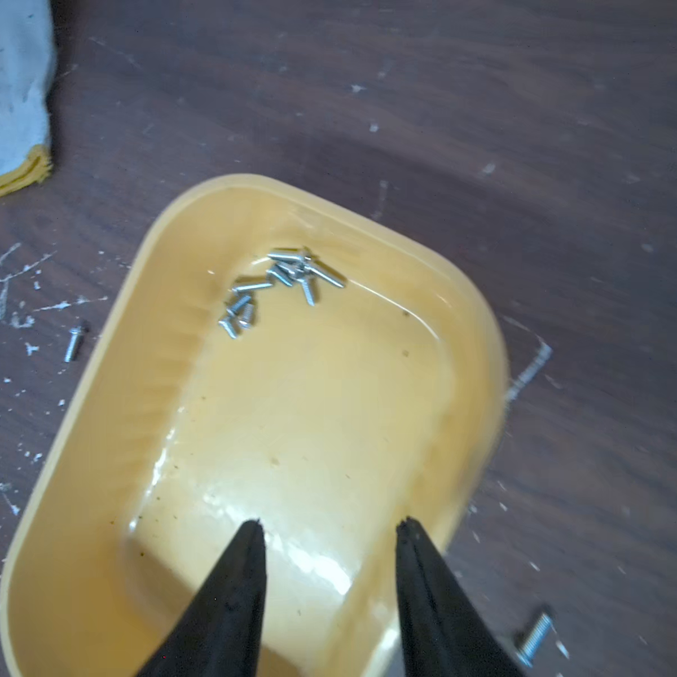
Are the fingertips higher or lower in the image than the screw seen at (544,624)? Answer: higher
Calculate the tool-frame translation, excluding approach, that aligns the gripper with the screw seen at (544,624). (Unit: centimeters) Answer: 10.3 centimeters right, 10.7 centimeters down
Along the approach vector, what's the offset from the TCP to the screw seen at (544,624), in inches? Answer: 1.6 inches
